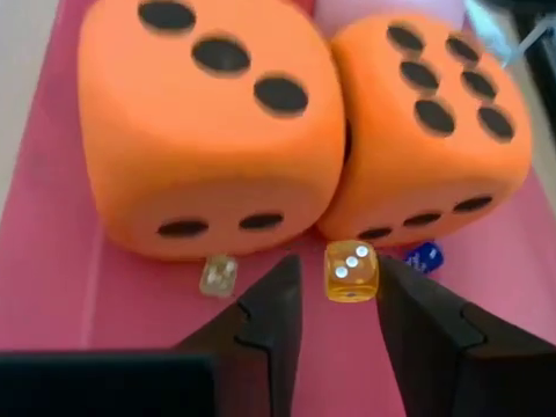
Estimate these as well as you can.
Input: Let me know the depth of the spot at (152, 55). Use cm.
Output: 10.8 cm
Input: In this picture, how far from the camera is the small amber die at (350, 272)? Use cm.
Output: 10.0 cm
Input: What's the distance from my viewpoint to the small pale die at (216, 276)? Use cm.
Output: 15.7 cm
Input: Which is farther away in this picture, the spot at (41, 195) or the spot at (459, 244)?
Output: The spot at (459, 244)
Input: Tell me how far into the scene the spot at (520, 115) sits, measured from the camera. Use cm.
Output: 13.9 cm
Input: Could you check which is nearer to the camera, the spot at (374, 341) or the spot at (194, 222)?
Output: The spot at (194, 222)
